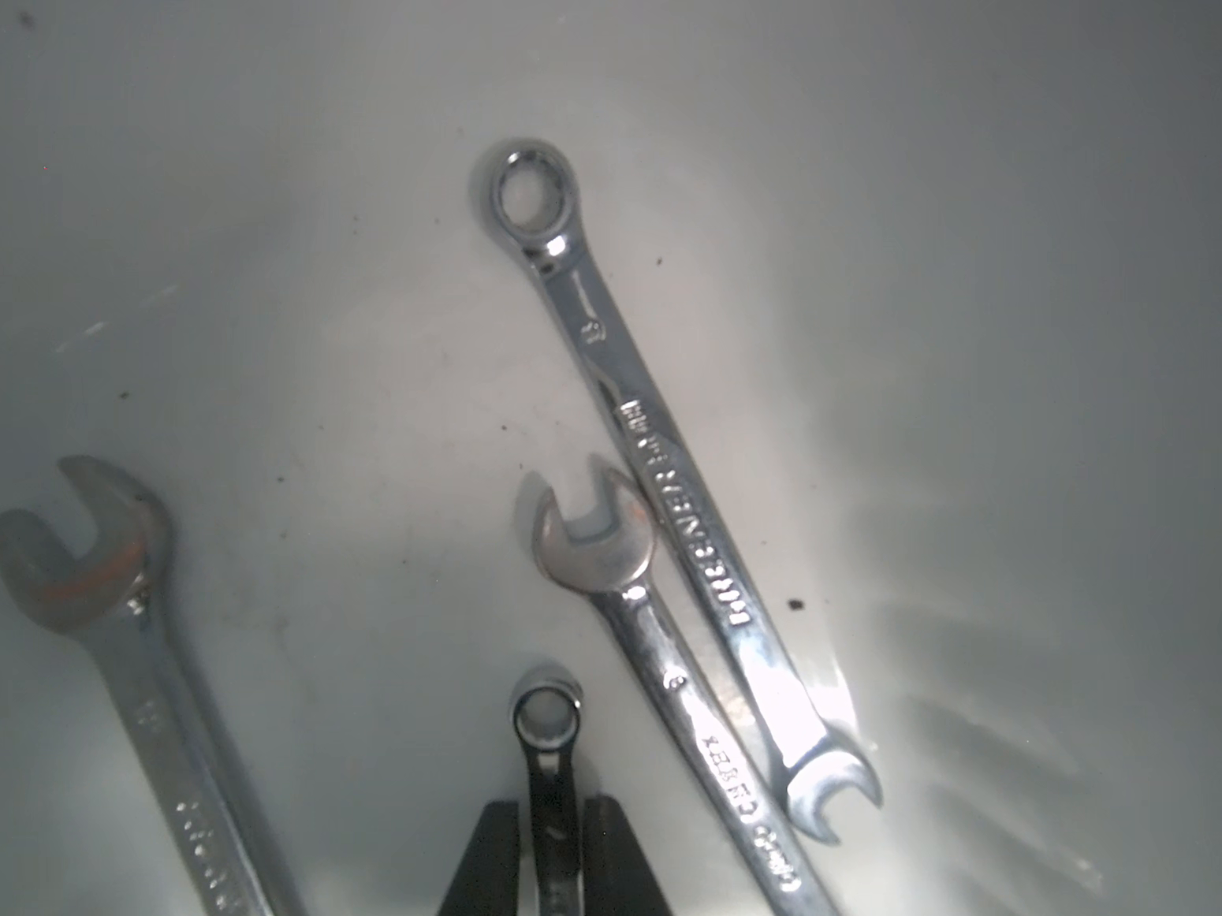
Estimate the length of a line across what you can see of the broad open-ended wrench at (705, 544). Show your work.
True span: about 11.3 cm
Edges: (507, 147), (831, 795)
Span in the image = sqrt((831 - 507)^2 + (795 - 147)^2) = 724 px
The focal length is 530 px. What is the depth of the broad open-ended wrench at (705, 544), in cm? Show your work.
Depth = focal length * true span / span in the image = 530 * 11.3 / 724 = 8.3 cm
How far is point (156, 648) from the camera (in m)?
0.088
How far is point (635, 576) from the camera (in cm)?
8.7
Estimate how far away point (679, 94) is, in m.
0.080
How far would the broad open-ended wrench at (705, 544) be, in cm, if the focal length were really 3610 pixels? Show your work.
Depth = focal length * true span / span in the image = 3610 * 11.3 / 724 = 56.3 cm
